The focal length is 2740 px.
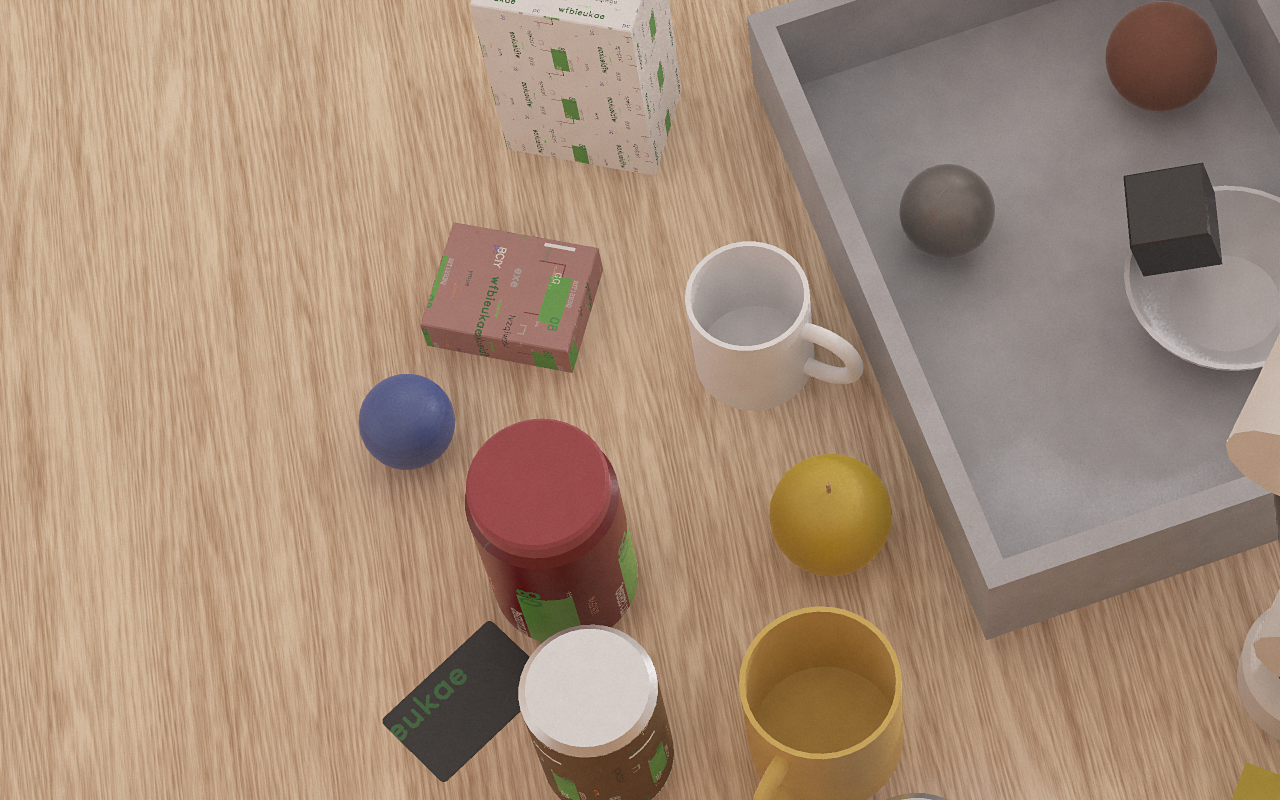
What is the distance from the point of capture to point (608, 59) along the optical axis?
159.7 cm

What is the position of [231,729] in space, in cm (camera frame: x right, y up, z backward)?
(-23.3, -18.8, -156.8)

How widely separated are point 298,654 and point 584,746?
23.3cm

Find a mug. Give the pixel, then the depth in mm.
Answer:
(756, 313), 1652 mm

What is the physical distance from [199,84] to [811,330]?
0.461 m

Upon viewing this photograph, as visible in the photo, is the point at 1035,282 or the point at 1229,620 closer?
the point at 1229,620

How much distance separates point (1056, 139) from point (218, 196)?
1.721 feet

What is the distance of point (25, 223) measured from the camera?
1734 mm

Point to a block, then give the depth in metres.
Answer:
[1172,219], 1.558 metres

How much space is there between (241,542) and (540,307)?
22.5cm

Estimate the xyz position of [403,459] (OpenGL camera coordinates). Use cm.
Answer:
(-13.8, -3.5, -159.6)

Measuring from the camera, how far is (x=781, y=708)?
1.538 metres

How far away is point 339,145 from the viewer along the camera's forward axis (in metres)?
1.738

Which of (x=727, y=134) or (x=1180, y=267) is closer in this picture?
(x=1180, y=267)

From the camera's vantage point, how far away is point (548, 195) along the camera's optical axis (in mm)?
1707

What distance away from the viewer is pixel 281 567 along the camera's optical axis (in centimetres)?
161.0

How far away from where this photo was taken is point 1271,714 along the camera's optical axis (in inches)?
58.34

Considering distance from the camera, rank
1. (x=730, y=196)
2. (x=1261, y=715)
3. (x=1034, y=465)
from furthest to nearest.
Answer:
1. (x=730, y=196)
2. (x=1034, y=465)
3. (x=1261, y=715)

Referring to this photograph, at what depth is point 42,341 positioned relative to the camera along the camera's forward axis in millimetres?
1694
